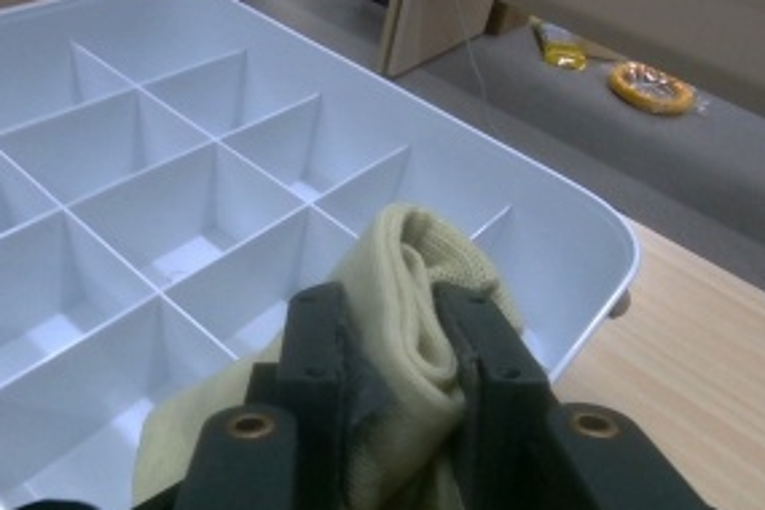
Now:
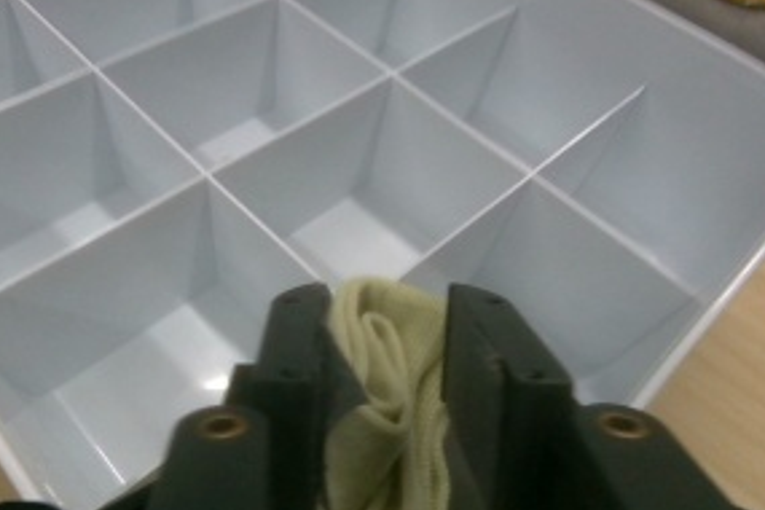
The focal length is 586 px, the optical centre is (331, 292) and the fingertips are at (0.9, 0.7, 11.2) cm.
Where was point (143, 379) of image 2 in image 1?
[107, 466]
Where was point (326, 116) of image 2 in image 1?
[255, 240]
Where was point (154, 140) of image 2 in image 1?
[113, 263]
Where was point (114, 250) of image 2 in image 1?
[83, 357]
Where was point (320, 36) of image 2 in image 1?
[251, 173]
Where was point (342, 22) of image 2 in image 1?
[270, 161]
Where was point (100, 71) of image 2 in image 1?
[68, 209]
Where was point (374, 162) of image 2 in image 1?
[300, 274]
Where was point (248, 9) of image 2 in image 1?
[191, 154]
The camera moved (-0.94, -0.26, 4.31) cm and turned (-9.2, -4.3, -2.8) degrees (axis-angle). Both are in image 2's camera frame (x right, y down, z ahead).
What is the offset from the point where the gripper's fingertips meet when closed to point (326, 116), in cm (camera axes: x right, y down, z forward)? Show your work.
Match in image 1: (255, 240)
Lens distortion: small
Without the rotation = (255, 240) rotated by (9.2, 4.3, 2.8) degrees = (303, 141)
Shift in y = 141 - 116 = 25 px
Pixels from centre = 141 - 292 = -151 px
Depth = (focal length × move down - pixels from centre × move ahead) / shift = (586 × (-0.26) - (-151) × 4.31) / 25 = (-152.36 - (-650.81)) / 25 = 498.45 / 25 = 19.9 cm
Right of the camera = (x - centre x) × depth / focal length = (326 - 331) × 19.9 / 586 = -0.2 cm
Down from the camera = (y - centre y) × depth / focal length = (116 - 292) × 19.9 / 586 = -6.0 cm
From the fingertips = (right, down, depth) - fingertips = (-0.2, -6.0, 19.9) - (0.9, 0.7, 11.2) = (-1.1, -6.7, 8.7) cm
Would closing now pinch that exact spot? no
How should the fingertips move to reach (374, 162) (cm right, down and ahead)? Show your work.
Match in image 1: (300, 274)
Lens distortion: small
Without the rotation = (300, 274) rotated by (9.2, 4.3, 2.8) degrees = (347, 178)
Shift in x = 347 - 374 = -27 px
Pixels from centre = 347 - 331 = 16 px
Depth = (focal length × move right - pixels from centre × move ahead) / shift = (586 × (-0.94) - 16 × 4.31) / (-27) = (-550.84 - 68.96) / (-27) = -619.8 / (-27) = 23.0 cm
Right of the camera = (x - centre x) × depth / focal length = (374 - 331) × 23.0 / 586 = 1.7 cm
Down from the camera = (y - centre y) × depth / focal length = (162 - 292) × 23.0 / 586 = -5.1 cm
From the fingertips = (right, down, depth) - fingertips = (1.7, -5.1, 23.0) - (0.9, 0.7, 11.2) = (0.8, -5.8, 11.8) cm
Would closing now pinch that exact spot? no
